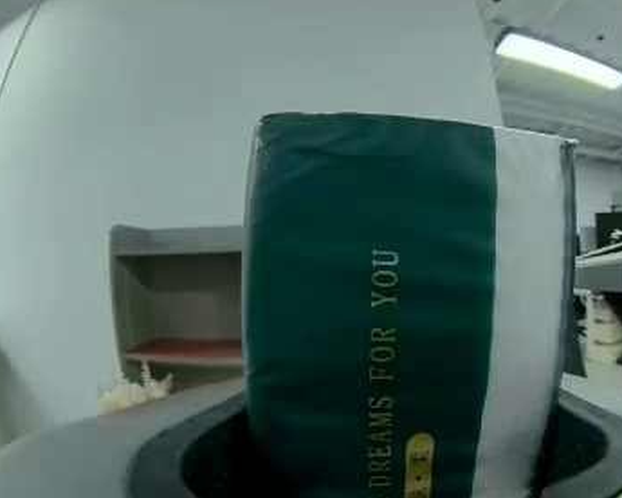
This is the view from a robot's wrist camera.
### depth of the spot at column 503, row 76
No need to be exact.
190 cm

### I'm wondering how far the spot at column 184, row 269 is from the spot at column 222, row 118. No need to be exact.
40 cm

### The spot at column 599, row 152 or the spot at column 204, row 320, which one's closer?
the spot at column 204, row 320

